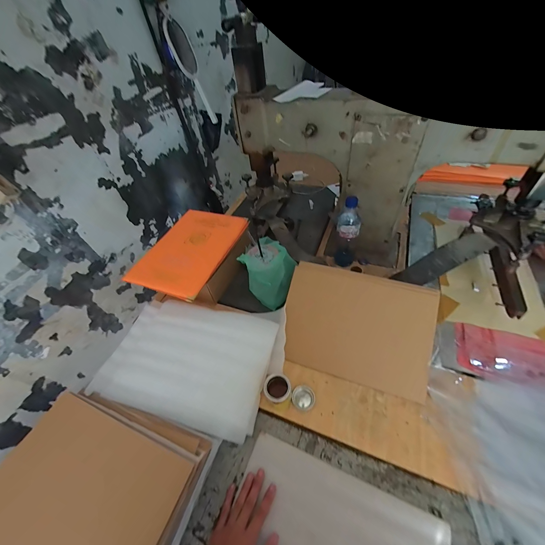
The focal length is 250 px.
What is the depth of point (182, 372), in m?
0.583
